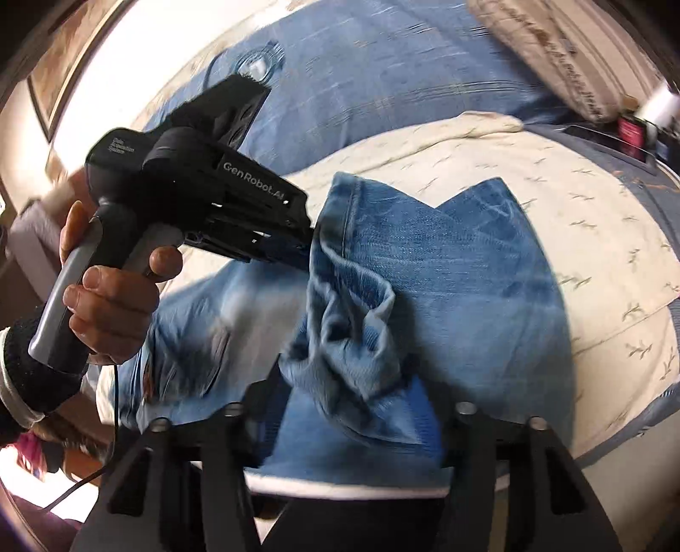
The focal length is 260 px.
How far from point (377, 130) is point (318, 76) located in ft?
0.601

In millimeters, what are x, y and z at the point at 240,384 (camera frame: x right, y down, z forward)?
(-85, 78, 193)

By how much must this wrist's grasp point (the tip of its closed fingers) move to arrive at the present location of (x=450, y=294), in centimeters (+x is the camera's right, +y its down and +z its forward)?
(6.0, -3.4, 1.3)

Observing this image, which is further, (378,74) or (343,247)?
(378,74)

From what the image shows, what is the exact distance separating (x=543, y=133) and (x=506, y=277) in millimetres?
313

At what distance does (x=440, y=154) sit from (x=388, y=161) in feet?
0.280

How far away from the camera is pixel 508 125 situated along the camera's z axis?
0.899 ft

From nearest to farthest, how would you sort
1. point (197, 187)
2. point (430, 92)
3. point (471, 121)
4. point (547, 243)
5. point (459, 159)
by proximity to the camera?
point (197, 187) < point (547, 243) < point (459, 159) < point (471, 121) < point (430, 92)

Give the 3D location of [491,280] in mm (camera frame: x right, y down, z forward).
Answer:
(86, -5, 137)

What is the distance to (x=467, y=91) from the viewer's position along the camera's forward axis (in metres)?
0.357

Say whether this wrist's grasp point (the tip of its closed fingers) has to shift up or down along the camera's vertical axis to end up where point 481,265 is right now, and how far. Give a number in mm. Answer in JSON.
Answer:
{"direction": "up", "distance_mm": 51}

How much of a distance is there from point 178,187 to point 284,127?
493 mm

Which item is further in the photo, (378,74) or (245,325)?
(378,74)

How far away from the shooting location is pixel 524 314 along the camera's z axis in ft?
0.395

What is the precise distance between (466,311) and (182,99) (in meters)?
0.835

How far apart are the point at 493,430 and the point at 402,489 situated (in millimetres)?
73

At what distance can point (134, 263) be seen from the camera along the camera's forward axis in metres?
0.112

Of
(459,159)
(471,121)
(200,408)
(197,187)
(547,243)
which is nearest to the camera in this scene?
(197,187)

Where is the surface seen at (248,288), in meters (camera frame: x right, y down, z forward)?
(-0.095, -0.001, 0.248)

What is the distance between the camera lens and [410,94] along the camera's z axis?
1.298 ft

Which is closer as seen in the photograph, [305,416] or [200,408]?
[305,416]

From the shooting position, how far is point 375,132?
1.488ft

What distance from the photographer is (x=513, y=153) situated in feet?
0.765

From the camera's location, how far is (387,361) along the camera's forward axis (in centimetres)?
10.8

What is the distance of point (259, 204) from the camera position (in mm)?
123

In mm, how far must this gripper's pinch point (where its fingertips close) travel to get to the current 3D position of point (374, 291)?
39

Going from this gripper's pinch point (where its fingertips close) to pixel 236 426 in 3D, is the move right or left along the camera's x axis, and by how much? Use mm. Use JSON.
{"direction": "left", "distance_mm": 36}
